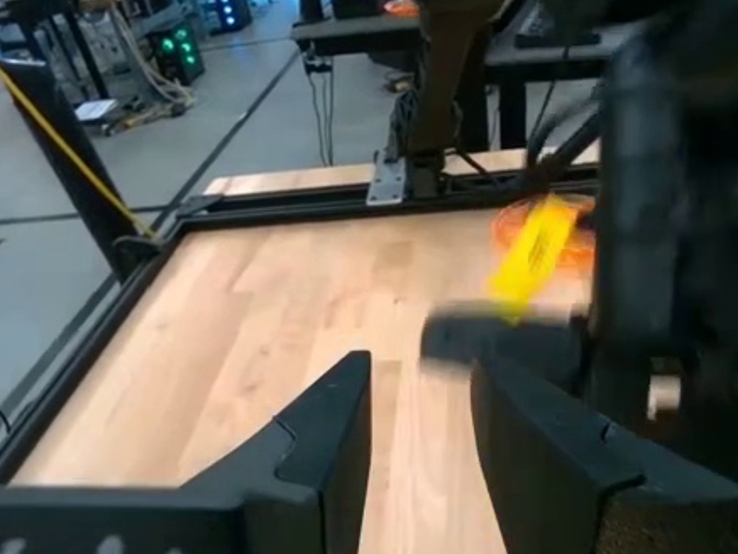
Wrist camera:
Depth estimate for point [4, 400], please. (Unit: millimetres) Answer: 1918 millimetres
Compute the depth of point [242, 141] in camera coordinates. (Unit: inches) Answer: 143.8 inches
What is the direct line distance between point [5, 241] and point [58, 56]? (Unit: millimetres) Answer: 2111 millimetres
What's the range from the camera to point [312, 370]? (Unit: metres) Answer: 0.556 metres
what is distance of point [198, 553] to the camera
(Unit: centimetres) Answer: 3.5 centimetres
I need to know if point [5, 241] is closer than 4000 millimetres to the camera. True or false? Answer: true
